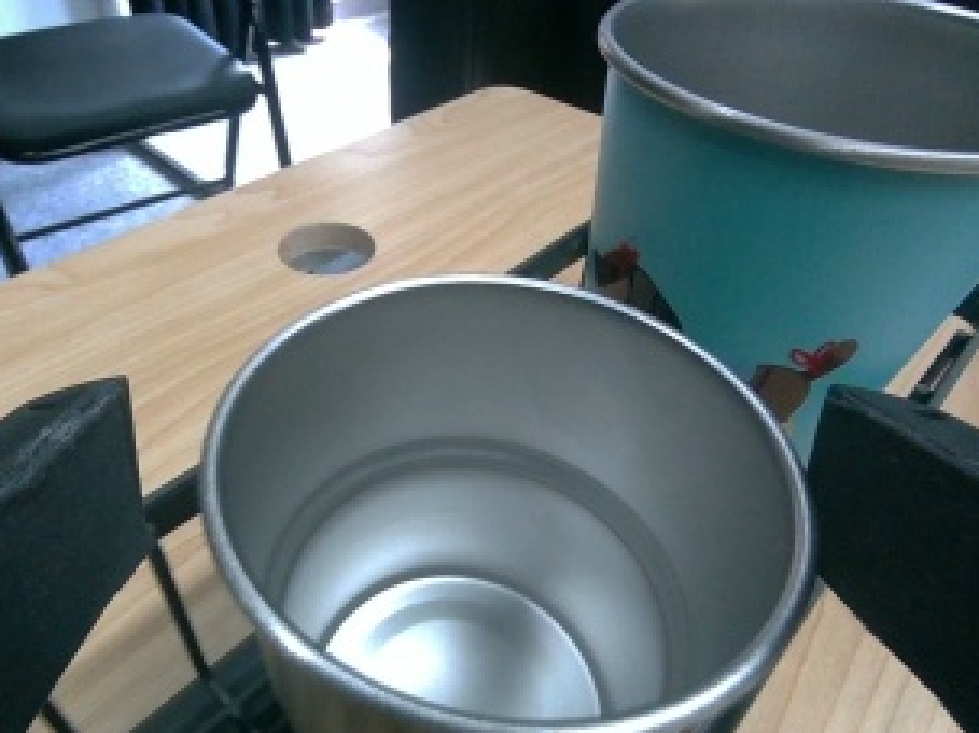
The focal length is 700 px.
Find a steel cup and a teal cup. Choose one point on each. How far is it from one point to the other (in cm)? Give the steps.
Steel cup: pixel (512, 518), depth: about 14.0 cm
Teal cup: pixel (815, 208), depth: about 10.5 cm
Gap in the image plane: about 6.7 cm
Depth gap = 14.0 - 10.5 = 3.5 cm
Straight-line distance = sqrt(gap in the image plane^2 + depth gap^2) = sqrt(6.7^2 + 3.5^2) = 7.6 cm
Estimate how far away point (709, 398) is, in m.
0.11
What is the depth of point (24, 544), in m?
0.07
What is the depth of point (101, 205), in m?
1.53
